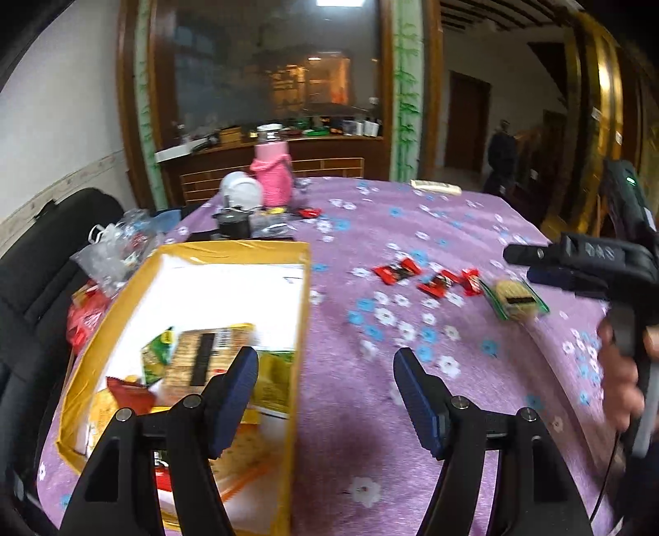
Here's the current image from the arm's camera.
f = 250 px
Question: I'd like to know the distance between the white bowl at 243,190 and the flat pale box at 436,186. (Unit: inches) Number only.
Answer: 20.3

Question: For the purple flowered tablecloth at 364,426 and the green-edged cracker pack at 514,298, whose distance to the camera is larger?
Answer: green-edged cracker pack

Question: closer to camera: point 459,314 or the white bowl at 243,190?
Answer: point 459,314

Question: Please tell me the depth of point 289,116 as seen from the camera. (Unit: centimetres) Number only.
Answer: 116.8

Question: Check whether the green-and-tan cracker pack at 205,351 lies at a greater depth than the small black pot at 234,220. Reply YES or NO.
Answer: NO

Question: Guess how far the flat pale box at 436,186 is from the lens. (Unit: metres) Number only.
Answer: 0.632

